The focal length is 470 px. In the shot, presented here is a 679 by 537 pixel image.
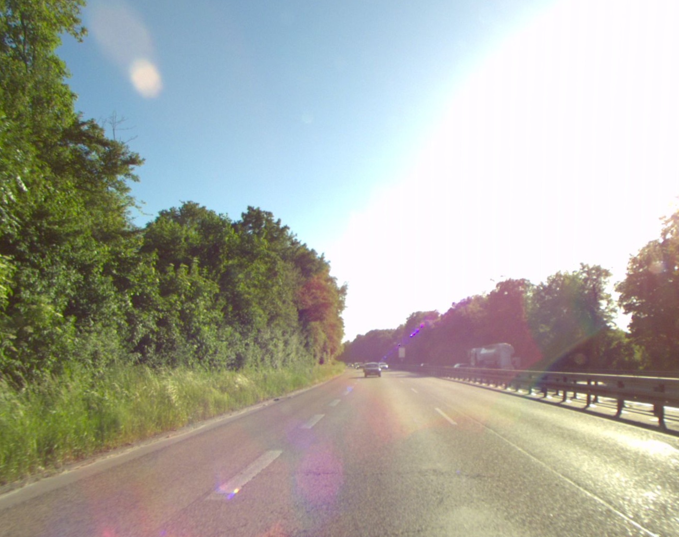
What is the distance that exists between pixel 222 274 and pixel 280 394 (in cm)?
691

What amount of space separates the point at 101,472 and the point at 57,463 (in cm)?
67

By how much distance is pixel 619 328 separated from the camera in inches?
1986

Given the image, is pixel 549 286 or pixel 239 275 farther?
pixel 549 286

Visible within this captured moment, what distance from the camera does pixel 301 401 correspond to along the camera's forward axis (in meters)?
20.2

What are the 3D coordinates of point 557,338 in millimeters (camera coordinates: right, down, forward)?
(27360, 8571, 56771)

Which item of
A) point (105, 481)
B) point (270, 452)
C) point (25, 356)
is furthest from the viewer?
point (25, 356)

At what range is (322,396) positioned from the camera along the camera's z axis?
22.4 m

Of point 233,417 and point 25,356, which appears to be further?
point 233,417

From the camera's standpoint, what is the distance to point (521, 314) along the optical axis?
6933 centimetres

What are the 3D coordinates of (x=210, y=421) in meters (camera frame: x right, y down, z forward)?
(-3.66, 4.35, 13.24)

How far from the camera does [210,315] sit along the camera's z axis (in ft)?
72.8

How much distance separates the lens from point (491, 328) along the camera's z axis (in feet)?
240

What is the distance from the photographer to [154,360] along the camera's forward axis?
17777mm

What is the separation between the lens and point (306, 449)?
8731mm

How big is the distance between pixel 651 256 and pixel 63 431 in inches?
1833

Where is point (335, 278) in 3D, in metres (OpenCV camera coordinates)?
(-0.18, 1.48, 61.02)

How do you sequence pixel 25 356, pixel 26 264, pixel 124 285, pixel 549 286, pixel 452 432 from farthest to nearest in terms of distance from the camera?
pixel 549 286
pixel 124 285
pixel 26 264
pixel 25 356
pixel 452 432

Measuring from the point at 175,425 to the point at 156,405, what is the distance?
717mm

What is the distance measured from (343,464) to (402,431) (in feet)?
11.8

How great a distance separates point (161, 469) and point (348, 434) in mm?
4237

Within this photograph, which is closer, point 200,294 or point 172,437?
point 172,437

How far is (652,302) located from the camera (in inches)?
1539
